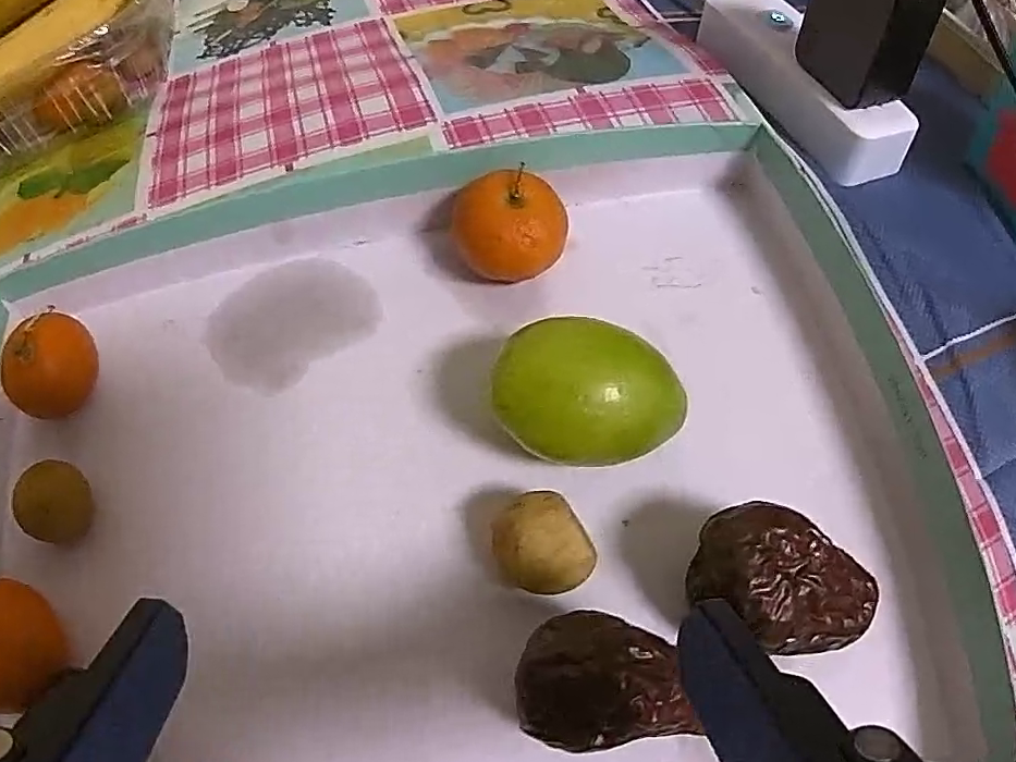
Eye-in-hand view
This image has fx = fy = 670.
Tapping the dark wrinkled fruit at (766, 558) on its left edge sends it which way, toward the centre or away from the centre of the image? away from the centre
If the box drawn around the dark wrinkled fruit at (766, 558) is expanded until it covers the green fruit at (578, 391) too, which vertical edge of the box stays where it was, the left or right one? right
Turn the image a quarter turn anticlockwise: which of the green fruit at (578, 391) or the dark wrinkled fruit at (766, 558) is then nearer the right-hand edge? the dark wrinkled fruit
